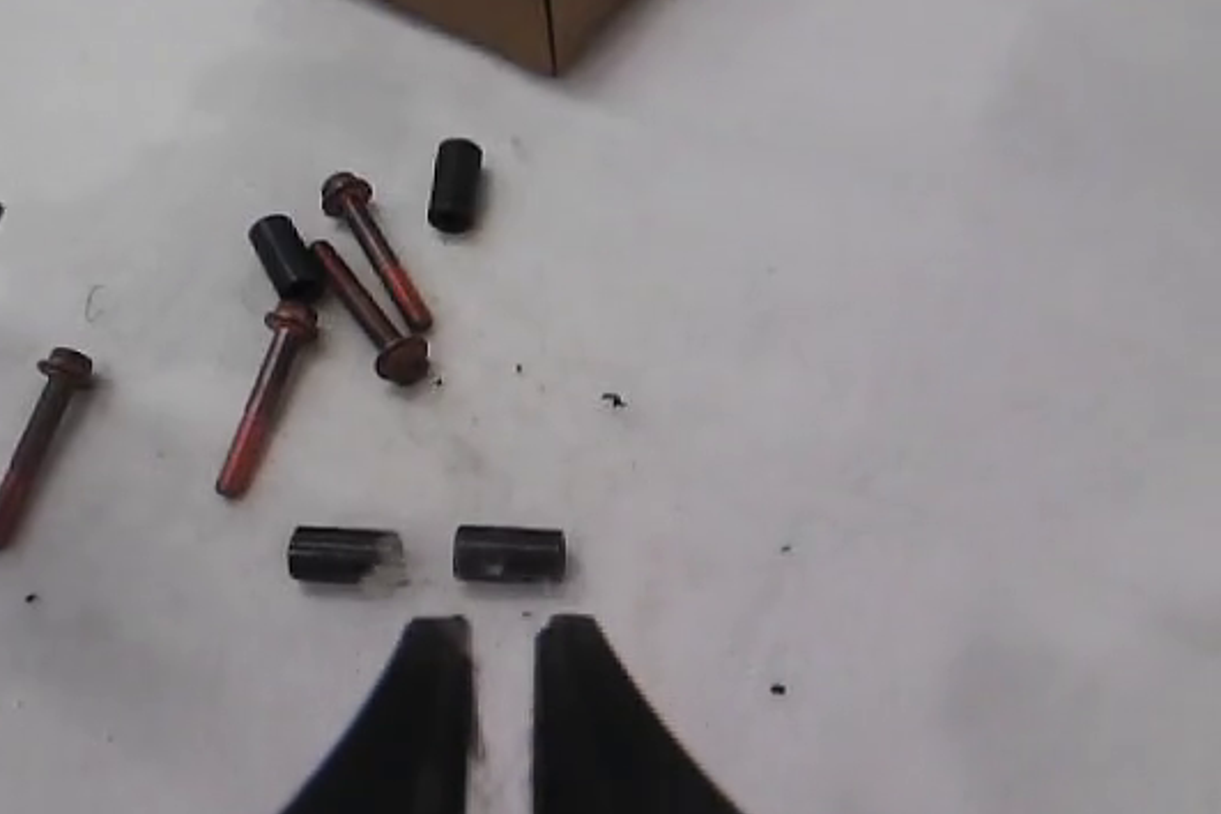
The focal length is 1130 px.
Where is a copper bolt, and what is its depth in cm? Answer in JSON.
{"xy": [293, 320], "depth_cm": 41.4}
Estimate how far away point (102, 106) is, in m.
0.492
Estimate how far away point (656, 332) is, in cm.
40.8
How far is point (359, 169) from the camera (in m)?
0.459
